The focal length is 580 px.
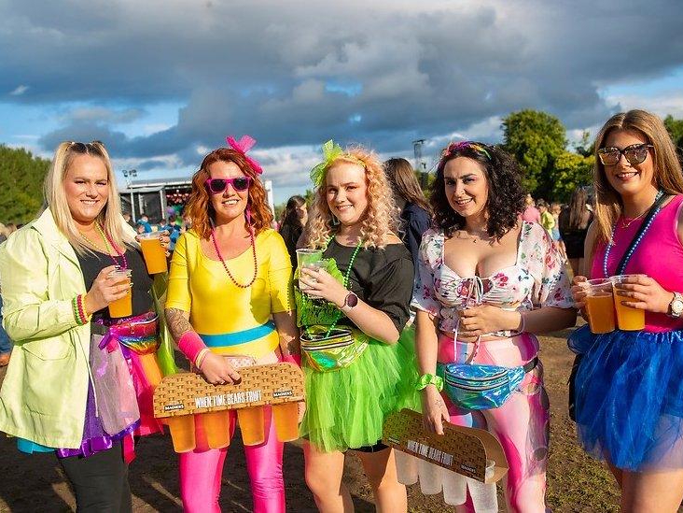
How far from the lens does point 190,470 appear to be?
2.84 meters

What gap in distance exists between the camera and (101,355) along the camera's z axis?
2.75m

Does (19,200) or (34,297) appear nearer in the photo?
(34,297)

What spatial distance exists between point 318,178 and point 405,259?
0.65 metres

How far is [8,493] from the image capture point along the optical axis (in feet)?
15.9

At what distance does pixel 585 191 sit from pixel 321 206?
7.63 metres

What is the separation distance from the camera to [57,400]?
2.62 meters

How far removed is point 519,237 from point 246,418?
153cm

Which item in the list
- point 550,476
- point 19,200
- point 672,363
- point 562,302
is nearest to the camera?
point 672,363

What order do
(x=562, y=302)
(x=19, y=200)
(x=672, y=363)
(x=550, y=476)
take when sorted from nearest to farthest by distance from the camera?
(x=672, y=363) → (x=562, y=302) → (x=550, y=476) → (x=19, y=200)

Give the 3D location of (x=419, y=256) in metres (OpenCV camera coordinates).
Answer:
(0.40, 0.00, 2.94)

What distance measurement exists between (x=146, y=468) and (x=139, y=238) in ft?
9.81

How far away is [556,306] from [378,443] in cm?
113

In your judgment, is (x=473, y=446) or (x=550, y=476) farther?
(x=550, y=476)

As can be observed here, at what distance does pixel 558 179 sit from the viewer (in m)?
49.7

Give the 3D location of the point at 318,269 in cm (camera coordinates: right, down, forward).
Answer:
(-10, 6, 252)

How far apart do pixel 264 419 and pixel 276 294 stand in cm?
61

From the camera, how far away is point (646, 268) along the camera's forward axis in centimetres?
225

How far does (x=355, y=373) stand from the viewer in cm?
281

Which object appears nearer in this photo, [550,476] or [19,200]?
[550,476]

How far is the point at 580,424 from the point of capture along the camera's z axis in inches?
94.1

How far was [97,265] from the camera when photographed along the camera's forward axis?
285 centimetres

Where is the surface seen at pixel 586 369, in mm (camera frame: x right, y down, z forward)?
(1030, 474, 2396)
